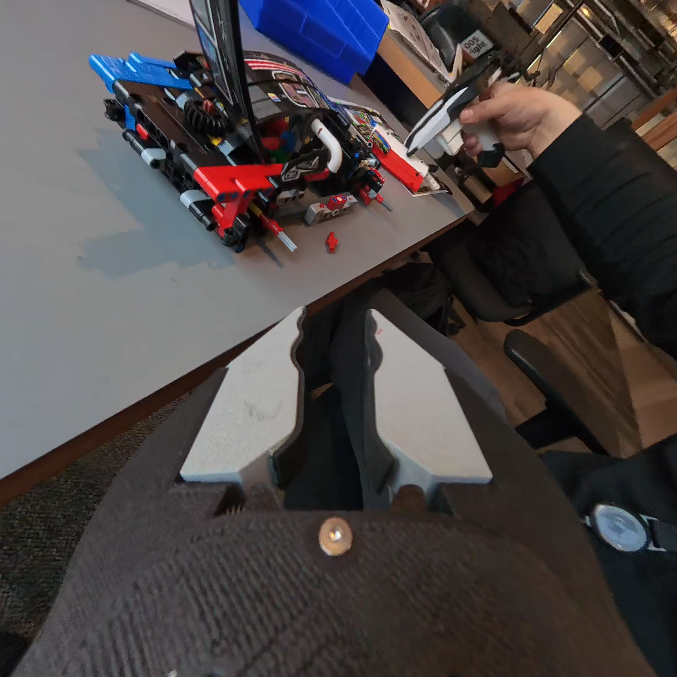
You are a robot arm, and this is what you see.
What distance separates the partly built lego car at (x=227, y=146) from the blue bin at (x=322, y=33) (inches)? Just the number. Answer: 17.4
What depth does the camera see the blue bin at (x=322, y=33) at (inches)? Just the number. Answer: 16.8
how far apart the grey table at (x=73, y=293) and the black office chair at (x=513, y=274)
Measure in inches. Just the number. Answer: 46.9
